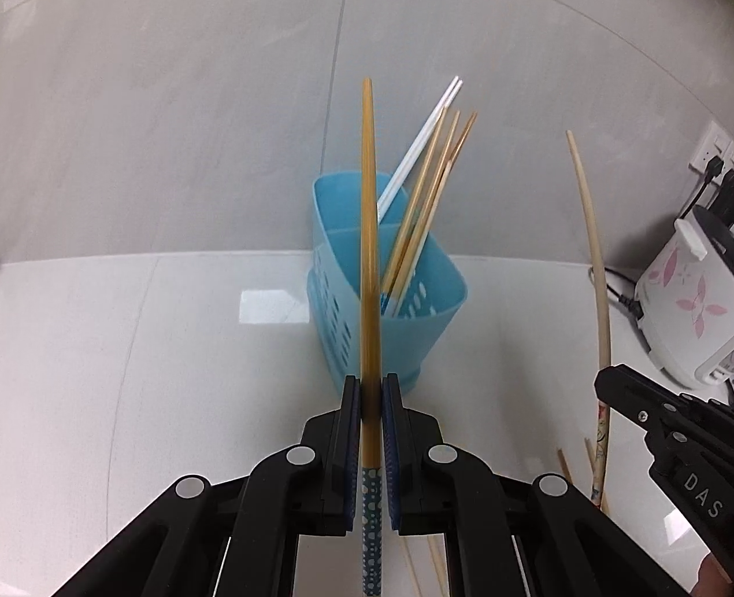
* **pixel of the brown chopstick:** [369, 249]
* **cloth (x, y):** not found
